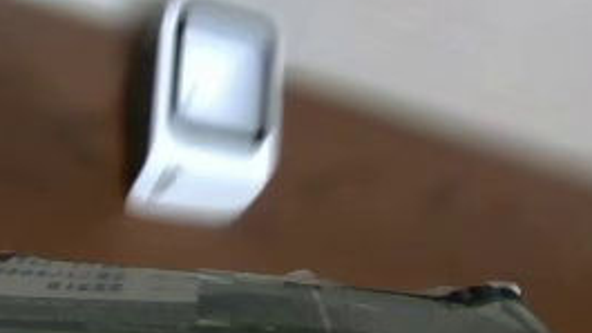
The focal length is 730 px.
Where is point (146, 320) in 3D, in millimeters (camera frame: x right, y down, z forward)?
(-14, 15, 67)

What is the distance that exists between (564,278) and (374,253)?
0.773ft

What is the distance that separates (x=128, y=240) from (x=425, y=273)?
0.264 metres

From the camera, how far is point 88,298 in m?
0.071

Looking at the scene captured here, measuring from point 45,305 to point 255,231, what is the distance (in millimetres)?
463

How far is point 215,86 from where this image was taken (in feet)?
1.555

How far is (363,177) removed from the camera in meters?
0.619

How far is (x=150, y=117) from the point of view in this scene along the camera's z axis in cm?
45.4

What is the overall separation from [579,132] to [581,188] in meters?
0.077

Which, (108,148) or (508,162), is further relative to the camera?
(508,162)

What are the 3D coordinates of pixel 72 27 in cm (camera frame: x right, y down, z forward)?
(-16.0, -9.8, 51.7)

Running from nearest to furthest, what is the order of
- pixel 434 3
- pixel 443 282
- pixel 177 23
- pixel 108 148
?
pixel 177 23 < pixel 108 148 < pixel 434 3 < pixel 443 282

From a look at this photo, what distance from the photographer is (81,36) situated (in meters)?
0.519

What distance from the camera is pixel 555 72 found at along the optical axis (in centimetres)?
66.5

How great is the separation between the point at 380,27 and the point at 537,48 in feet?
0.449

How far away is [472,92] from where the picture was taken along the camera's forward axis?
2.232ft

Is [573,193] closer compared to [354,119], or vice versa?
[354,119]

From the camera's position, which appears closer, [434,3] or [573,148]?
[434,3]

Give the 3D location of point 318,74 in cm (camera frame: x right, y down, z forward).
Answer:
(1.7, -7.5, 63.4)

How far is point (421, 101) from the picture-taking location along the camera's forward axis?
68.3 centimetres

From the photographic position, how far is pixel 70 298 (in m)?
0.070

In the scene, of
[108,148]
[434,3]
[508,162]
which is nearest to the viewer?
[108,148]
